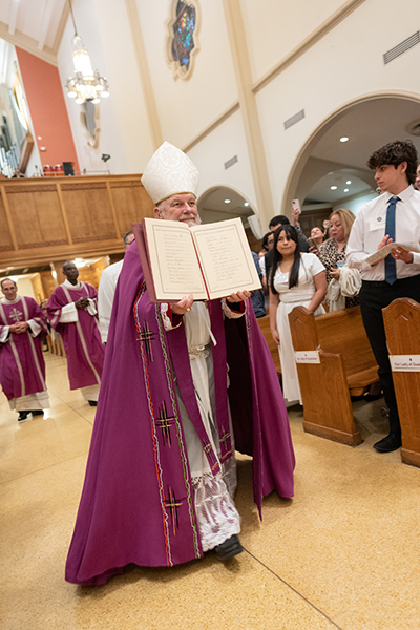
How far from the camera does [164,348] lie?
1.80 meters

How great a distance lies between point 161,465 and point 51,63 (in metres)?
17.3

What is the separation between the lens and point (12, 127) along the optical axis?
20219 millimetres

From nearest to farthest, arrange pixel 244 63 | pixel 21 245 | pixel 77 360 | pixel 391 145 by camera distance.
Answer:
pixel 391 145 → pixel 77 360 → pixel 244 63 → pixel 21 245

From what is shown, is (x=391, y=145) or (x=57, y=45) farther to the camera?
(x=57, y=45)

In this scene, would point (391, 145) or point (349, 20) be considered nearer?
point (391, 145)

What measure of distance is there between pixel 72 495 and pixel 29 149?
1675 cm

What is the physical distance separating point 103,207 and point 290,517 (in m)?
9.94

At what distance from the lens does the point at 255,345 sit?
210 cm

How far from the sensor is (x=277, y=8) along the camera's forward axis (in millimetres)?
6871

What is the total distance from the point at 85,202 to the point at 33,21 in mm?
8069

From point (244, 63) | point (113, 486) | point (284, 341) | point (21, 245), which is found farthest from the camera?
point (21, 245)

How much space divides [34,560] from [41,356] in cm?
351

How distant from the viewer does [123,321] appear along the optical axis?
5.97ft

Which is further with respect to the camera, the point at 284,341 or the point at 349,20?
the point at 349,20

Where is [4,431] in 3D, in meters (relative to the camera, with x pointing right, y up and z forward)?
(-2.34, -1.32, 4.79)

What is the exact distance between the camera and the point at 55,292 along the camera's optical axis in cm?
523

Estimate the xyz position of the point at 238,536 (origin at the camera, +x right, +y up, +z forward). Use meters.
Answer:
(0.13, -1.02, 1.94)

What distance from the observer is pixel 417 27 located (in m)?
4.89

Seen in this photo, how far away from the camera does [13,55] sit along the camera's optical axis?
616 inches

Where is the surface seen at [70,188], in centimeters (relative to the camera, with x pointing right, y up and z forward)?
(-342, 311, 1035)

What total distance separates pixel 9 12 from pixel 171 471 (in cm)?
1696

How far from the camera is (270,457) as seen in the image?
2.14 metres
